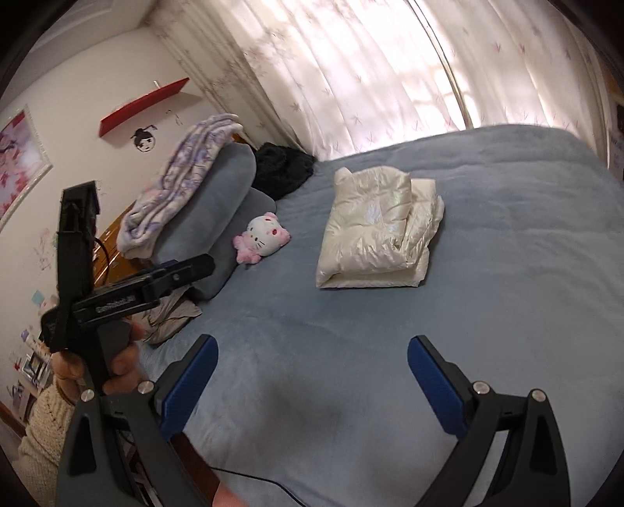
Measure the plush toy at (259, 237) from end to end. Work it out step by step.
Actual span ≈ 20.5 cm
Opposite edges: (236, 255), (279, 224)
Span in the image = √((279 - 236)² + (255 - 224)²) = 53 px
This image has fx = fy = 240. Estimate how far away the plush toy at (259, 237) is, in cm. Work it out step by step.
Distance = focal length · actual span / span in the image = 240 · 20.5 / 53 = 92.8 cm
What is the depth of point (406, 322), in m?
0.430
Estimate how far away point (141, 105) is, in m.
0.966
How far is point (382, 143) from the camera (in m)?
1.178
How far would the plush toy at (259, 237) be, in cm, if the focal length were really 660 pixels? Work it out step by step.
Distance = focal length · actual span / span in the image = 660 · 20.5 / 53 = 255.3 cm
